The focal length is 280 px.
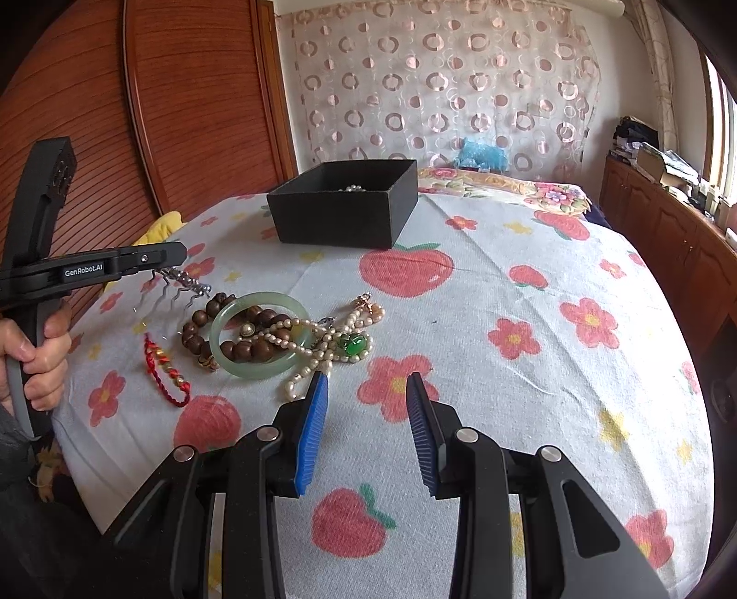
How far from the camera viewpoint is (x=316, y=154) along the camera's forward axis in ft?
6.838

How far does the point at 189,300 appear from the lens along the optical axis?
23.4cm

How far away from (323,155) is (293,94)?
612mm

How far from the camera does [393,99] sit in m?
1.611

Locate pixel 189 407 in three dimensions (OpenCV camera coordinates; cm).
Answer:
(-11.3, 6.2, 14.7)

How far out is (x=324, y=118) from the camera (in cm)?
184.9

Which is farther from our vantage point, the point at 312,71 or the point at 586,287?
the point at 312,71

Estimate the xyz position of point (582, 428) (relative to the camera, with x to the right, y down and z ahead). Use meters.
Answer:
(0.117, 0.064, 0.111)

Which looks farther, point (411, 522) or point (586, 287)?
point (586, 287)

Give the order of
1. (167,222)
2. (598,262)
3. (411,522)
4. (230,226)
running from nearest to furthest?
(411,522) → (598,262) → (230,226) → (167,222)

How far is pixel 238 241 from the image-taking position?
12.36 inches

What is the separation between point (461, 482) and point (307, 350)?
0.122m

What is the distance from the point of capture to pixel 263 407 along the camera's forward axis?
14.7 centimetres

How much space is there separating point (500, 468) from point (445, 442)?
2.0 cm

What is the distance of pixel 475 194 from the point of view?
1.070 meters

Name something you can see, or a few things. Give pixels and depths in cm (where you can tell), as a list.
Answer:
- green stone [353, 345]: 16.5 cm
- red cord bracelet [164, 369]
- comb [182, 281]: 19.4 cm
- green jade bangle [259, 334]

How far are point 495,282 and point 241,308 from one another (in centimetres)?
19.4

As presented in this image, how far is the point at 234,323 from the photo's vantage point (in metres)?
0.202
